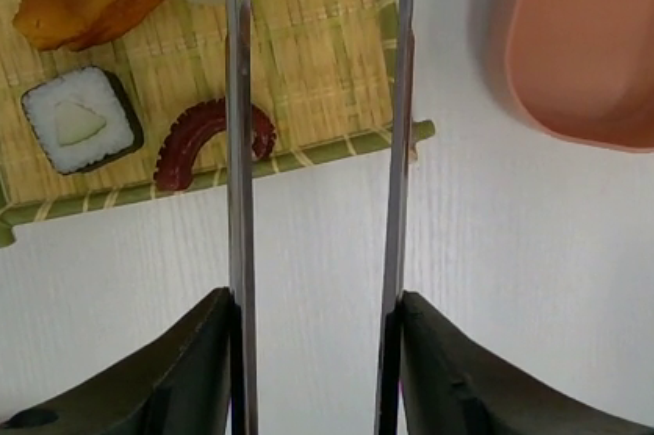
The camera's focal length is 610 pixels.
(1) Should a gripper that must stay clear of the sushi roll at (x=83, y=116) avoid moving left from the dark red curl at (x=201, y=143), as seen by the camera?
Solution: yes
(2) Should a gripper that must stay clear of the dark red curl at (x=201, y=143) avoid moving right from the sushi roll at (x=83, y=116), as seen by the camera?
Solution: yes
